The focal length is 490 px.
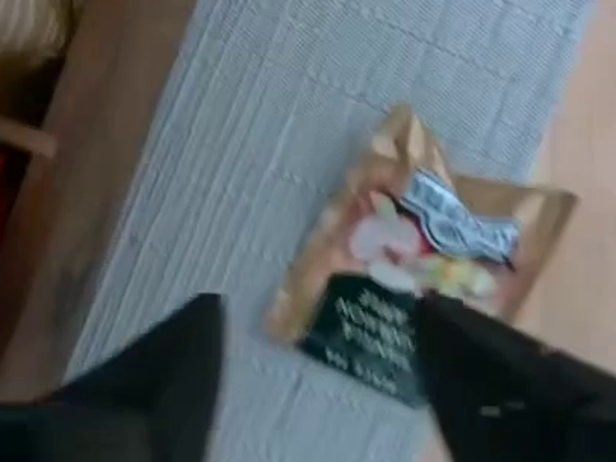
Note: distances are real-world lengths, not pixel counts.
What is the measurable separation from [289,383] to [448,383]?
6.9 cm

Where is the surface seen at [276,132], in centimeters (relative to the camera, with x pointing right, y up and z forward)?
(-1.0, 2.9, 14.6)

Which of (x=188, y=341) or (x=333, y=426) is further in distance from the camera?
(x=333, y=426)

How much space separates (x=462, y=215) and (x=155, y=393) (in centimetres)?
11.6

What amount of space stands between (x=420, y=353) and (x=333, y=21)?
0.10 metres

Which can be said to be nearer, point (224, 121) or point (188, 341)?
point (188, 341)

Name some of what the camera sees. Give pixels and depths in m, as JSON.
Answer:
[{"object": "loose pale sachet", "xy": [420, 255], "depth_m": 0.152}]

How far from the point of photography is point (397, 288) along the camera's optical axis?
15.1 cm

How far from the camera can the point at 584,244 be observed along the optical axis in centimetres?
15.8

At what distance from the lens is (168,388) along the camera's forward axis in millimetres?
63

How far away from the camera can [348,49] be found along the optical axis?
14.8 centimetres

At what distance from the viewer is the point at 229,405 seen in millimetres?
146

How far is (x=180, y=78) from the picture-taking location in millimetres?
142

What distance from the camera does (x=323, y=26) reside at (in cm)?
14.7

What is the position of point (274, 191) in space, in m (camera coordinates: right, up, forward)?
(-0.010, 0.012, 0.146)

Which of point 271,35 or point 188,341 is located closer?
point 188,341

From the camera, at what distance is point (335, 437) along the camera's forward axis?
0.15m
